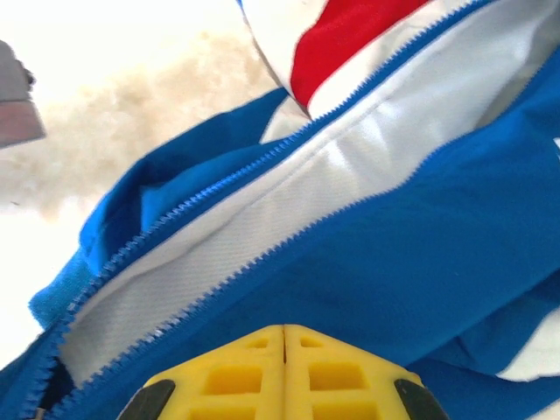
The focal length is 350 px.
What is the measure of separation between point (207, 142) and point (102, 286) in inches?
4.95

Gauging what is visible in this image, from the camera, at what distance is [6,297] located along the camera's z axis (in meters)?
0.234

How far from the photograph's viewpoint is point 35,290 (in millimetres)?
234

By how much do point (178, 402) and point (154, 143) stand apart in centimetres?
24.1

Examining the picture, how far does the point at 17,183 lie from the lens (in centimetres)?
26.8

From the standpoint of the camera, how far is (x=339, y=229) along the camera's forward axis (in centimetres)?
16.4

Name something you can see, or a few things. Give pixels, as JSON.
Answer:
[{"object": "unjoined zipper teeth", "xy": [223, 286]}]

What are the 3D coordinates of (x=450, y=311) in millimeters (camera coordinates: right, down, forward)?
(74, 42, 148)

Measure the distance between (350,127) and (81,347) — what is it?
0.166 metres

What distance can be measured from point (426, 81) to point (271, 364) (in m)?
0.199

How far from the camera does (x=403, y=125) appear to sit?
19.8cm

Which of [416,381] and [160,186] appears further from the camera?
[160,186]

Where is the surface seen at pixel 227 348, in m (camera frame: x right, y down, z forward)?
(-0.012, 0.030, 0.077)

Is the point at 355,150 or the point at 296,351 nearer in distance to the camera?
the point at 296,351

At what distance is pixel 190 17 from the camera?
1.036ft

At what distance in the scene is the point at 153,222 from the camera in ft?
0.630

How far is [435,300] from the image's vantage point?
150 millimetres

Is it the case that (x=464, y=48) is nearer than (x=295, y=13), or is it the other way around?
(x=464, y=48)
